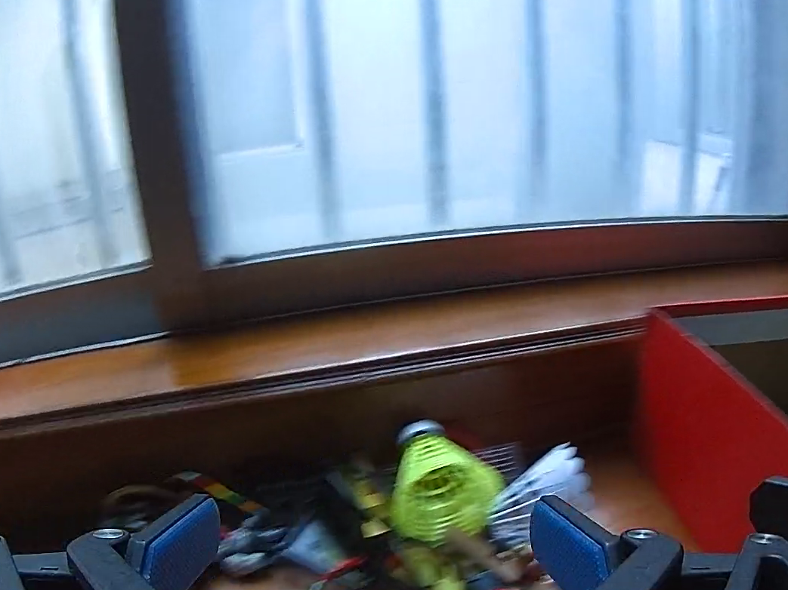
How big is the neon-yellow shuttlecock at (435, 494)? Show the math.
True size ~ 5.9 cm
Endpoints: (415, 539), (457, 446)
Apparent size = sqrt((457 - 415)**2 + (539 - 446)**2) = 102 px
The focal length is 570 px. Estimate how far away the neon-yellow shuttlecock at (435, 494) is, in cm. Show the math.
Distance from the camera = focal length * true size / apparent size = 570 * 5.9 / 102 = 33.0 cm
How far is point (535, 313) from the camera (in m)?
0.42
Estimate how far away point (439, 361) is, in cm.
37.3
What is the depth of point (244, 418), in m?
0.36
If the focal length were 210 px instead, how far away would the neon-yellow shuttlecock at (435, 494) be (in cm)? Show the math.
Distance from the camera = focal length * true size / apparent size = 210 * 5.9 / 102 = 12.1 cm
